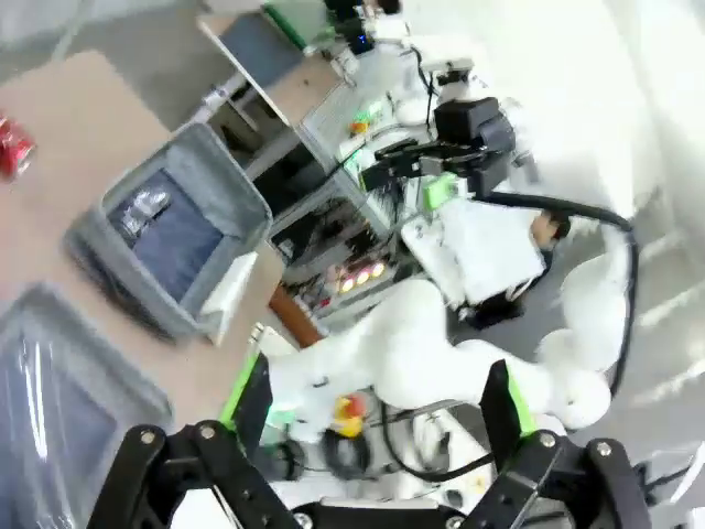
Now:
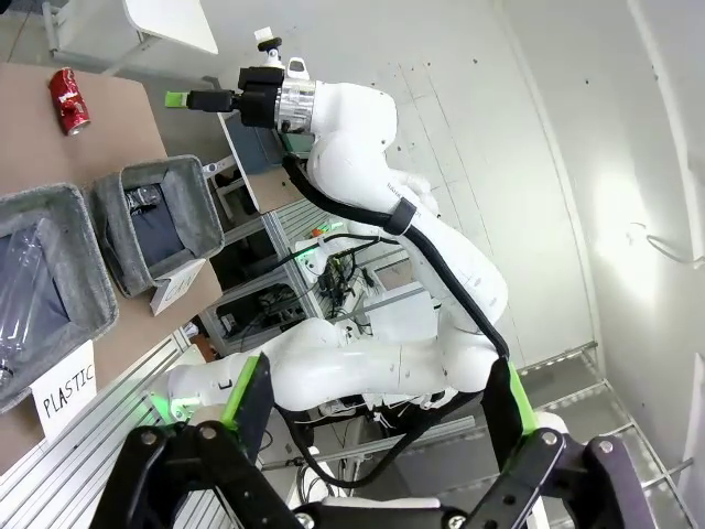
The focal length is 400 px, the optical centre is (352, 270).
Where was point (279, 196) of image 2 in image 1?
[306, 98]
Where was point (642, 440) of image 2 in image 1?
out of view
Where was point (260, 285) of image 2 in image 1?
[313, 204]
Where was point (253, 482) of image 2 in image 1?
on the gripper
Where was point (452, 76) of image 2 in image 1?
out of view
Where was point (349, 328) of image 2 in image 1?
[419, 228]
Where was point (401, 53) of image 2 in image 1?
out of view
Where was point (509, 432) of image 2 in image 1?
on the gripper
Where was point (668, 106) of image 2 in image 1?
out of view
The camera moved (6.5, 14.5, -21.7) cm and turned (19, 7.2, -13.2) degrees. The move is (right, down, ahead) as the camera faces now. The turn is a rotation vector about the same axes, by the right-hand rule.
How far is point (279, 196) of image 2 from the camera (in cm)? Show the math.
Same point in image 1: (306, 98)
Lens distortion: too large to triangulate
Depth ≈ 201.3 cm
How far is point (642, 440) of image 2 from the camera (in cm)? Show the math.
Same point in image 1: out of view, so can't triangulate
Depth ≈ 241.0 cm
